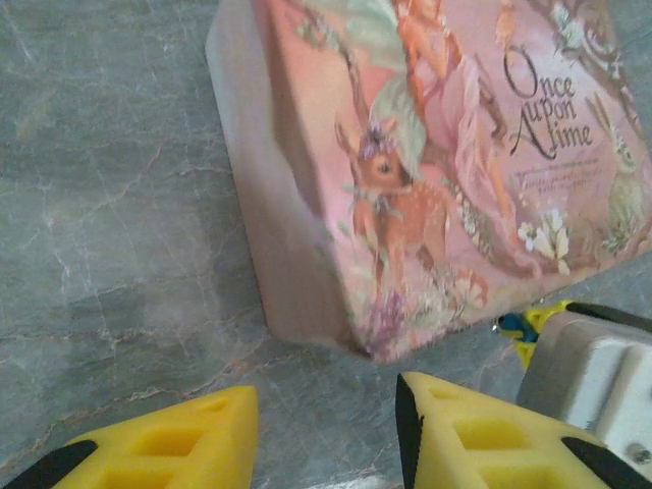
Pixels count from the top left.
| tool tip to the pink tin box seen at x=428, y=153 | 4 in |
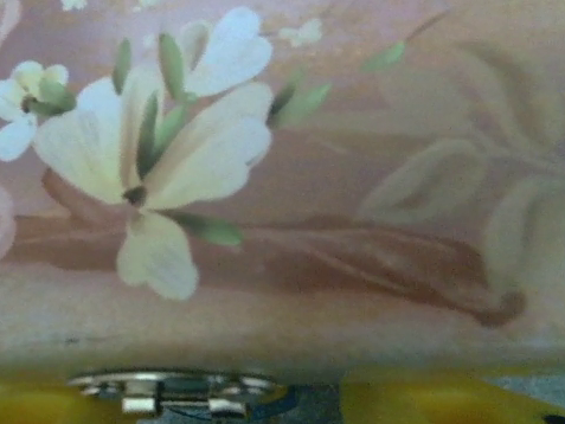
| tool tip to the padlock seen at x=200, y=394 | 2 in |
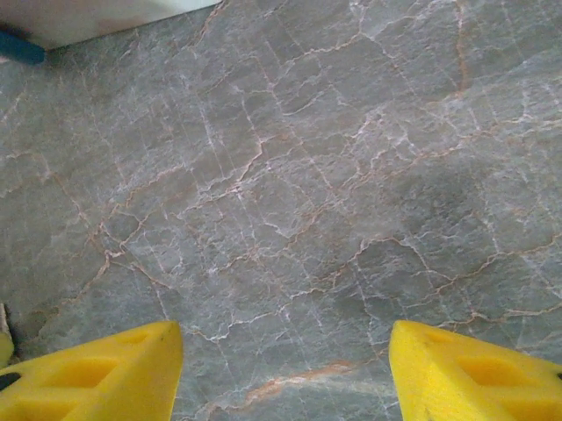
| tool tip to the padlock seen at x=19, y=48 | 7 in |
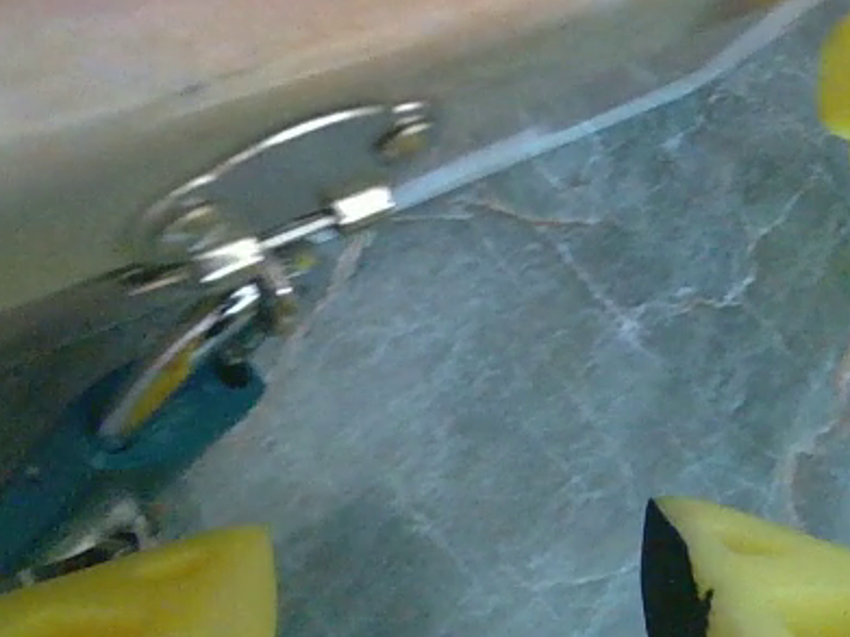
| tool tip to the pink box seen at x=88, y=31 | 3 in |
